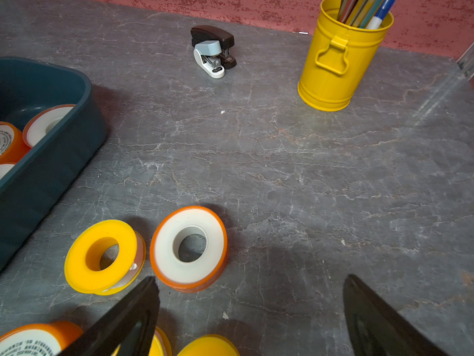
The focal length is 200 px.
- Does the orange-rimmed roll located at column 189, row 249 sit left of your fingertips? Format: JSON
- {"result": true}
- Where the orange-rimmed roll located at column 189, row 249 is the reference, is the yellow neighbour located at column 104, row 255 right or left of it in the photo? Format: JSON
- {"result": "left"}
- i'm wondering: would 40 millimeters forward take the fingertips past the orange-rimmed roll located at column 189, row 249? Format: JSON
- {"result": false}
